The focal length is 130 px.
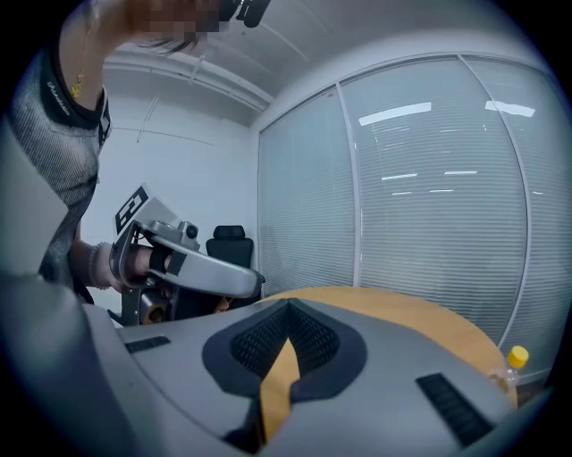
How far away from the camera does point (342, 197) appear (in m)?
0.89

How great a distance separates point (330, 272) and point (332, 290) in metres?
0.22

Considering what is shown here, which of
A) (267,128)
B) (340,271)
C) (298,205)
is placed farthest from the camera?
(267,128)

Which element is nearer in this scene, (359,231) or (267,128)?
(359,231)

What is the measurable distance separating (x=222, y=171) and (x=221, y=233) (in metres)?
0.74

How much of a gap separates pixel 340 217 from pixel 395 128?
27.72 inches

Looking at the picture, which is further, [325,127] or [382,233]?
[325,127]

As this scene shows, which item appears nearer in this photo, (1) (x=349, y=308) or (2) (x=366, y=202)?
(1) (x=349, y=308)

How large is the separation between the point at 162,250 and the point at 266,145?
1.70m

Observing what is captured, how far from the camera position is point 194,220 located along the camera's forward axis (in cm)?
126.6

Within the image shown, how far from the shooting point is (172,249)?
89 millimetres

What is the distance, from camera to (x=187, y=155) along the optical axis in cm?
119.6

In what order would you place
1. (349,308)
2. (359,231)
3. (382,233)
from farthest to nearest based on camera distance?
(359,231), (382,233), (349,308)

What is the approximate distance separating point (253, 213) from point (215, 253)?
62.3 cm

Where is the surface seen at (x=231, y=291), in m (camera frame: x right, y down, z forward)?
(-0.045, 0.051, 0.101)

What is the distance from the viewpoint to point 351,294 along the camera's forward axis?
2.189 ft

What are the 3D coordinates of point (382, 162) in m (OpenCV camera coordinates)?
(0.589, -0.420, 0.691)

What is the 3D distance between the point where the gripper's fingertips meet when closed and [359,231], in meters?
0.85

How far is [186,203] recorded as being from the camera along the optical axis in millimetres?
1211

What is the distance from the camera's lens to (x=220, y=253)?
1334 millimetres

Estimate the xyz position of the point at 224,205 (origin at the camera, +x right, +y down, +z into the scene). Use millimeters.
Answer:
(-725, -275, 1478)

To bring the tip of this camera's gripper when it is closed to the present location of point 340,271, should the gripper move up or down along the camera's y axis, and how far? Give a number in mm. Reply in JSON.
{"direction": "down", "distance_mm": 250}

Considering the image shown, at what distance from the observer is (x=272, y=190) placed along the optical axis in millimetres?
1384

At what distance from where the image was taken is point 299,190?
3.744 feet

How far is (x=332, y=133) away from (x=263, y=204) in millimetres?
985

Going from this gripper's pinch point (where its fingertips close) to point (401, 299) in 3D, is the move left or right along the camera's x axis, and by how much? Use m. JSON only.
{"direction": "right", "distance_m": 0.596}

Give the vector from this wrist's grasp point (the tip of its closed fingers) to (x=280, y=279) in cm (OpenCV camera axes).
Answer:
(-6.5, 46.0, 122.0)
